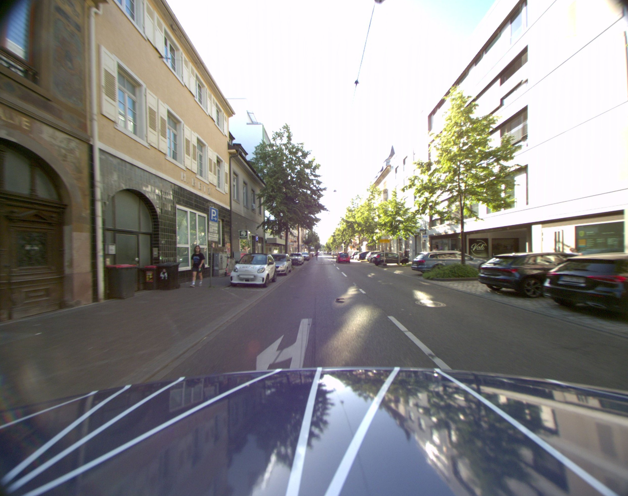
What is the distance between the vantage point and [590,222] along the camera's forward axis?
10390 mm

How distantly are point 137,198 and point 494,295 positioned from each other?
13.5m

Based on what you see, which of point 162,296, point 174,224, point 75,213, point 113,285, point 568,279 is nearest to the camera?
point 568,279

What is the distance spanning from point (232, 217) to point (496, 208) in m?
16.3

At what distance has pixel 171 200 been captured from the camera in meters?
10.2

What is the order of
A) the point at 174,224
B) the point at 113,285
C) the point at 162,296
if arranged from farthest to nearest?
the point at 174,224 > the point at 162,296 > the point at 113,285

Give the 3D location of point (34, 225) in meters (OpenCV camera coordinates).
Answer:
(-6.55, -0.51, 5.56)

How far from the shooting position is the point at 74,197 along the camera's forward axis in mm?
6261

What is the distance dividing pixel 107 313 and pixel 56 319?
89cm

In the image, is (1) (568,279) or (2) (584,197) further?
(2) (584,197)

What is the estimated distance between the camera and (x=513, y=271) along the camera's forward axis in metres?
7.14

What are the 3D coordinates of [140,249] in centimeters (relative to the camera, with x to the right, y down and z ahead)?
(-656, 7, 885)

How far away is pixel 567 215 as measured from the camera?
11.3 meters

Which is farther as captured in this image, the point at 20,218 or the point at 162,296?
the point at 162,296

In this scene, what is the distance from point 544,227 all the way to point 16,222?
68.9 ft

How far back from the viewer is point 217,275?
13.8 m

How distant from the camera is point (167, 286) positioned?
8824mm

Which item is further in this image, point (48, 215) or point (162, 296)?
point (162, 296)

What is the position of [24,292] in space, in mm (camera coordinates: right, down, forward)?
(-6516, 1015, 5313)

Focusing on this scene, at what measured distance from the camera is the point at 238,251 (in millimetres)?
18032

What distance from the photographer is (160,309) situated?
6.68 metres

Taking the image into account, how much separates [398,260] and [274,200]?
14.3 m

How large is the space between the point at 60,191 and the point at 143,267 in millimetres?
3745
